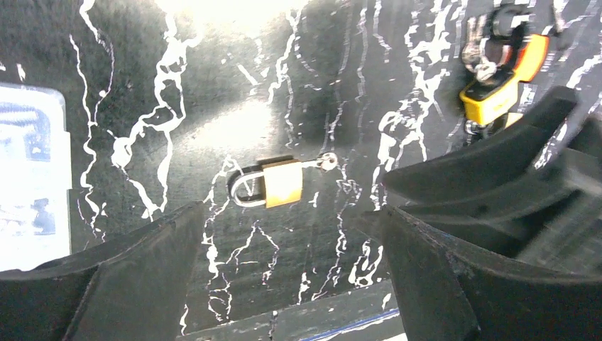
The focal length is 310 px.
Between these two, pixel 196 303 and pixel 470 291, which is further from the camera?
pixel 196 303

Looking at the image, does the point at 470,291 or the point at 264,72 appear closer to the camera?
the point at 470,291

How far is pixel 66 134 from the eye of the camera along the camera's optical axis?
18.1cm

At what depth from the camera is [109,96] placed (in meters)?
0.182

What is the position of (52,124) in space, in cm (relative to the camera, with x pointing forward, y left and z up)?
(17.3, 13.9, 2.8)

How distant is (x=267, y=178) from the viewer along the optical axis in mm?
238

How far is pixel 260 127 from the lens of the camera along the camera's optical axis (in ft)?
0.757

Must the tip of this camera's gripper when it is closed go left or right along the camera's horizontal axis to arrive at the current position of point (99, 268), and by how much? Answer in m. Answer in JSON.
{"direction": "left", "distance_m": 0.044}

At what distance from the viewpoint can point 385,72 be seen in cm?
25.7

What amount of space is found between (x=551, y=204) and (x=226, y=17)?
0.644ft

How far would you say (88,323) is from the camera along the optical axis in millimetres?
67

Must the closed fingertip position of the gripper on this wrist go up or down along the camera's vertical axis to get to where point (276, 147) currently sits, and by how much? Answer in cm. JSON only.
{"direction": "up", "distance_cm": 3.8}

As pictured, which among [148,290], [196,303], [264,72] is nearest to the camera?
[148,290]

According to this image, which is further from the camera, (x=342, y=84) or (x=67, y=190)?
(x=342, y=84)

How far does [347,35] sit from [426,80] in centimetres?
9.6

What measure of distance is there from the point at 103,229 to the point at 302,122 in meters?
0.164

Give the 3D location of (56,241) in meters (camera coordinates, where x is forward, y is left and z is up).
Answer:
(0.200, 0.158, -0.045)

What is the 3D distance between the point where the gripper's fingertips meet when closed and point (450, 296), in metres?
0.082

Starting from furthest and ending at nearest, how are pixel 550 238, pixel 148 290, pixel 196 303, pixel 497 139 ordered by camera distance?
pixel 196 303, pixel 497 139, pixel 550 238, pixel 148 290

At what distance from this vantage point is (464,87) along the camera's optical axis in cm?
30.3

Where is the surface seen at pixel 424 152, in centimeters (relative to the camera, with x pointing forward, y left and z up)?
(31.8, -13.5, 2.2)

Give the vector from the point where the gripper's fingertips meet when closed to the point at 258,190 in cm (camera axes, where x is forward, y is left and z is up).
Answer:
(10.4, 2.8, 0.4)

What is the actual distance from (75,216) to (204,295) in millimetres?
128

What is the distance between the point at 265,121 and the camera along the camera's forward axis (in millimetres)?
230

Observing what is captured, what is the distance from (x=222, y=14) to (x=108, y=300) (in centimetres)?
17.3

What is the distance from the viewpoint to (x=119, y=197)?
20.9cm

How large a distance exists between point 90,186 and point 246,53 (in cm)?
13.5
